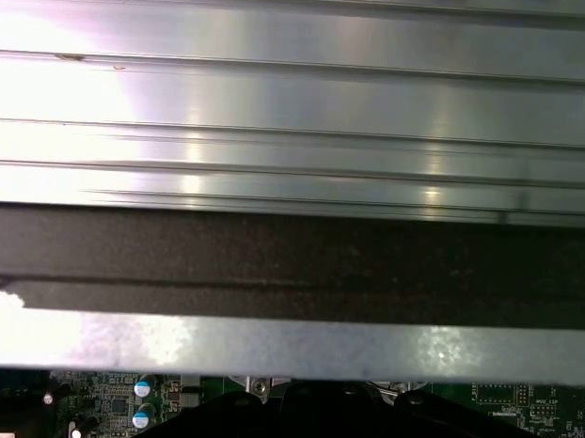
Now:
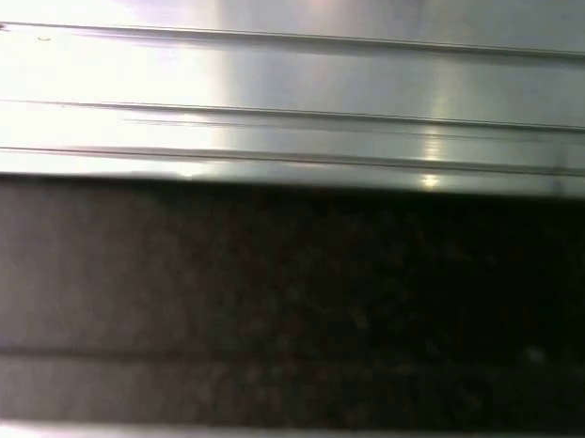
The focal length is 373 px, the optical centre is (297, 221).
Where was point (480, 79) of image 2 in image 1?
[475, 103]
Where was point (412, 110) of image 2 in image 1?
[417, 129]
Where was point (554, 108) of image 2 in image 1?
[536, 129]
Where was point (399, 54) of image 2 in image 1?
[407, 81]
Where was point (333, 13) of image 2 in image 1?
[351, 45]
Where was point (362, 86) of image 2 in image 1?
[375, 107]
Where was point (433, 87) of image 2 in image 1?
[435, 110]
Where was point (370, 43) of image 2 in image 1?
[382, 71]
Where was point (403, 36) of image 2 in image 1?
[410, 66]
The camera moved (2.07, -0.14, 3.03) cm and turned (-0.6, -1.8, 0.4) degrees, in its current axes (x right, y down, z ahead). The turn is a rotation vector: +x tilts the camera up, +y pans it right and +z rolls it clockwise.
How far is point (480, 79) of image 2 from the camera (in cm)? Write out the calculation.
Same point in image 1: (475, 103)
Lens distortion: small
Without the rotation = (475, 103) rotated by (0.6, 1.8, -0.4) degrees = (489, 95)
Parallax in y = 95 - 79 = 16 px
Pixels from centre = 95 - 221 = -126 px
Depth = (focal length * move down - pixels from centre * move ahead) / parallax = (373 * (-0.14) - (-126) * 3.03) / 16 = (-52.22 - (-381.78)) / 16 = 329.56 / 16 = 20.6 cm
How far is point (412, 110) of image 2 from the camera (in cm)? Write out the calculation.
Same point in image 1: (417, 129)
Lens distortion: small
Without the rotation = (417, 129) rotated by (0.6, 1.8, -0.4) degrees = (430, 123)
Parallax in x = 430 - 412 = 18 px
Pixels from centre = 430 - 297 = 133 px
Depth = (focal length * move right - pixels from centre * move ahead) / parallax = (373 * 2.07 - 133 * 3.03) / 18 = (772.11 - 402.99) / 18 = 369.12 / 18 = 20.5 cm
